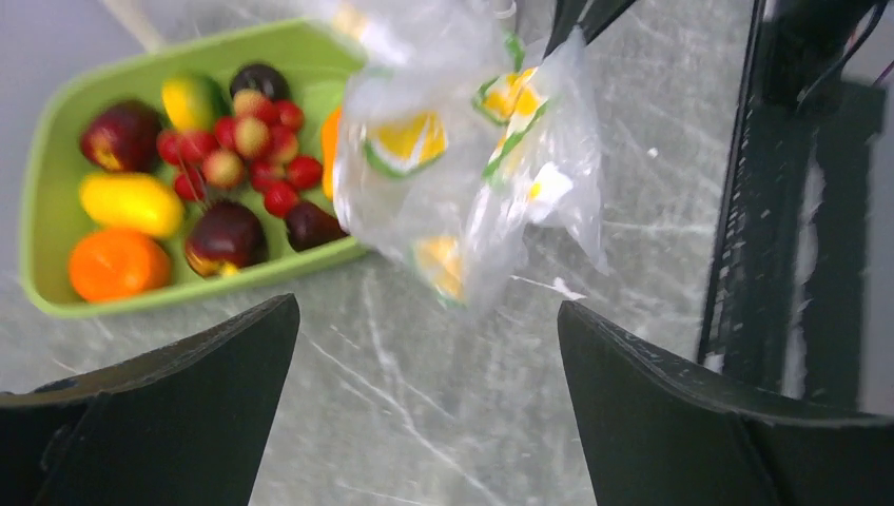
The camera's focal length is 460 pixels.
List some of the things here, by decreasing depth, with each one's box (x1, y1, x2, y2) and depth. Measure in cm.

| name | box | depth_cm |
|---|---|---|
| green tray | [19, 20, 366, 317] | 52.5 |
| dark purple fruit | [229, 62, 291, 101] | 48.1 |
| dark red apple | [79, 99, 162, 172] | 46.9 |
| dark purple fruit | [284, 200, 348, 252] | 43.1 |
| orange fruit | [69, 228, 172, 303] | 42.3 |
| dark red apple | [184, 200, 269, 277] | 41.2 |

